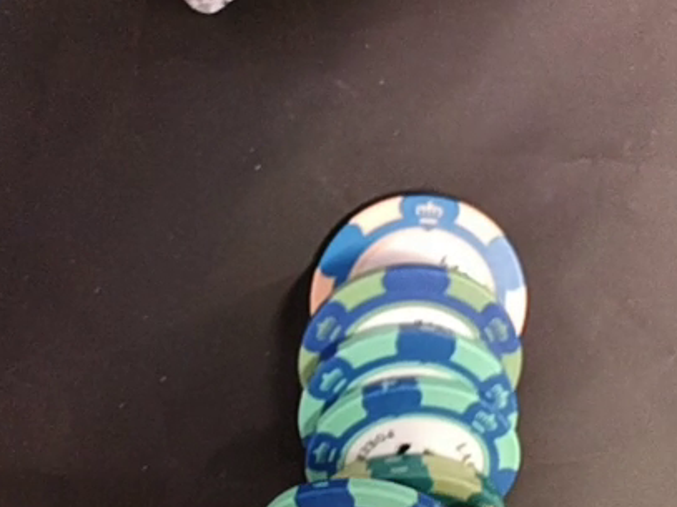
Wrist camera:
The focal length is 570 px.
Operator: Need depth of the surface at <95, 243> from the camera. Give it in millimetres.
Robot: 106
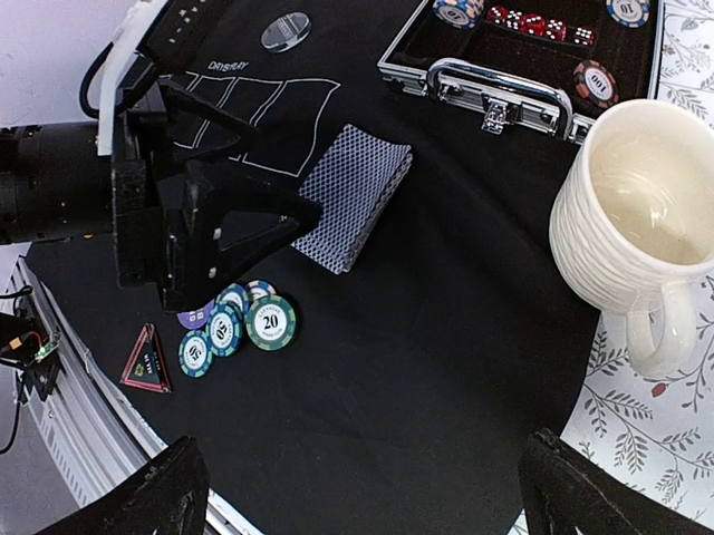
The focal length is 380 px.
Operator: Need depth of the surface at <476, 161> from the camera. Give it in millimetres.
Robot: 251
